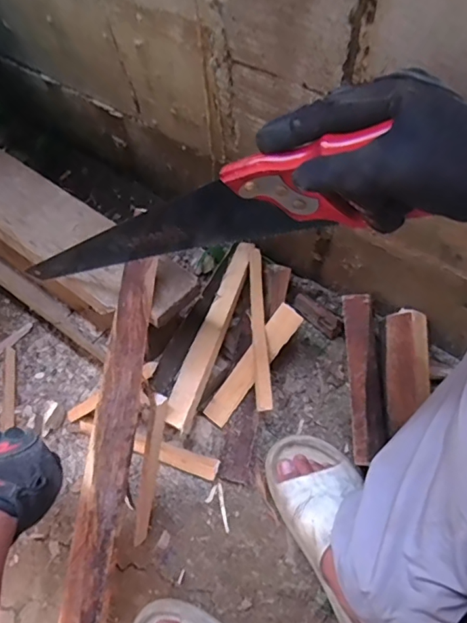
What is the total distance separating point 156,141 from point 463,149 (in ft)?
1.82

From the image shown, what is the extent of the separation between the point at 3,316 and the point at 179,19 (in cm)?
56.4

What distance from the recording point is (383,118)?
1.020 ft

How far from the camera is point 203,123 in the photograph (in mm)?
642

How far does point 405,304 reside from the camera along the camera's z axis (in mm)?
704

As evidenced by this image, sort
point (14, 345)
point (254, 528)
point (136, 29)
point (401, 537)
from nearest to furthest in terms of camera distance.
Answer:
point (401, 537)
point (136, 29)
point (254, 528)
point (14, 345)

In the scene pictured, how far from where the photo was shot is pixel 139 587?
2.182 ft

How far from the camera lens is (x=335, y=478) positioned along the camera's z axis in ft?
2.12

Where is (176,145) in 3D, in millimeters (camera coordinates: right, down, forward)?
(-85, -247, 728)

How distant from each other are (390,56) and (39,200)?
485mm

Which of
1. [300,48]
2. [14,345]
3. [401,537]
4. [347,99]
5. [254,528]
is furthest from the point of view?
[14,345]

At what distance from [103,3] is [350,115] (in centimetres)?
41.4

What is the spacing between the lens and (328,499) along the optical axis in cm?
62.1

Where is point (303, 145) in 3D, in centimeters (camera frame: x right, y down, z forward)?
(4.9, -11.7, 34.4)

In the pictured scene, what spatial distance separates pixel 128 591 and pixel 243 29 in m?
0.70

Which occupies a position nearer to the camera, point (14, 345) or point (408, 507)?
point (408, 507)

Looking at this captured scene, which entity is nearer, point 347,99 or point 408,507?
point 347,99

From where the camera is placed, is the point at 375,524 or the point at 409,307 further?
the point at 409,307

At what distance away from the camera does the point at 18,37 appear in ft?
2.50

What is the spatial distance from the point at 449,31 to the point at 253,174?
0.593 ft

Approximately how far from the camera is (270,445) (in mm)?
730

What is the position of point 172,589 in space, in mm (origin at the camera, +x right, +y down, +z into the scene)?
(-82, 377, 661)

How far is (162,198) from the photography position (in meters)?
0.91
